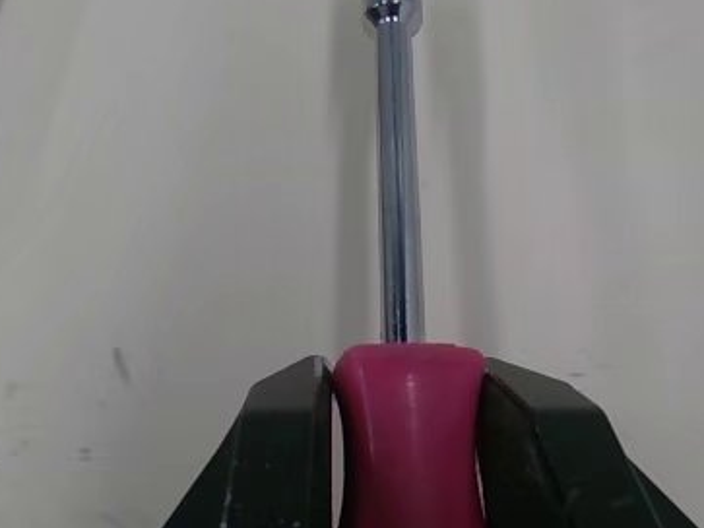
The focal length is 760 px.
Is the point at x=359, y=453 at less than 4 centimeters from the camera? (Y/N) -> N.
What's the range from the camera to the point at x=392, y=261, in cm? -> Approximately 11.0 centimeters.
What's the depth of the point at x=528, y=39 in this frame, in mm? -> Approximately 152 millimeters.
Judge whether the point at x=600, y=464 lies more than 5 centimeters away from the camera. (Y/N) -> Y.
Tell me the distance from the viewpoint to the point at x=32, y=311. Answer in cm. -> Approximately 13.5 centimeters.
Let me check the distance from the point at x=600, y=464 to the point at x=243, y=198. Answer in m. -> Approximately 0.090 meters.
